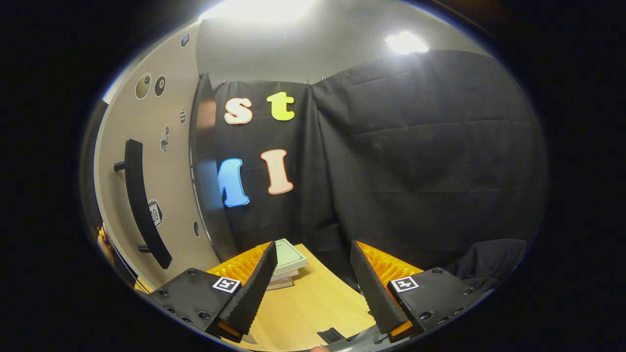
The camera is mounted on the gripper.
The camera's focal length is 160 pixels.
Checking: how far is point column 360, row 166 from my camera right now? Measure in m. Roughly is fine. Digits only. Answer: 0.80
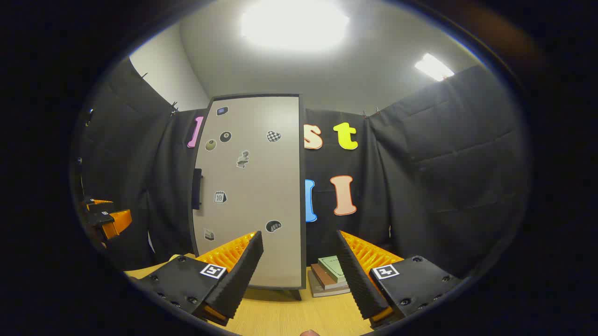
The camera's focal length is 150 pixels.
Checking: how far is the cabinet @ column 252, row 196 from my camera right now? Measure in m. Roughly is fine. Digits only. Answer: 0.42
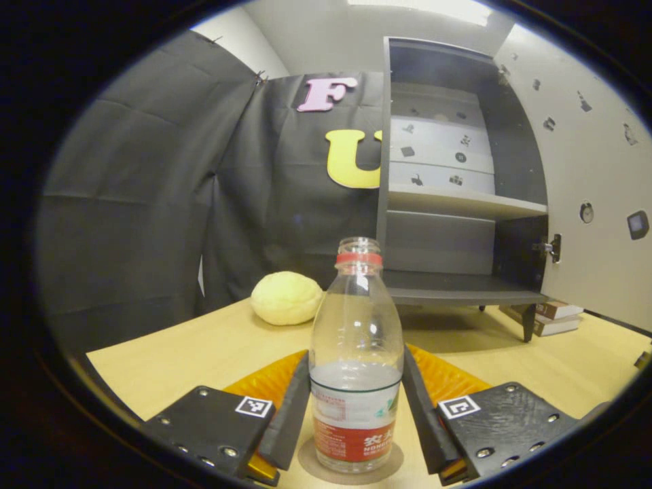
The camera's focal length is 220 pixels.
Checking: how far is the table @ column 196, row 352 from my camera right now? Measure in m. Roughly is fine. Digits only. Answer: 0.33
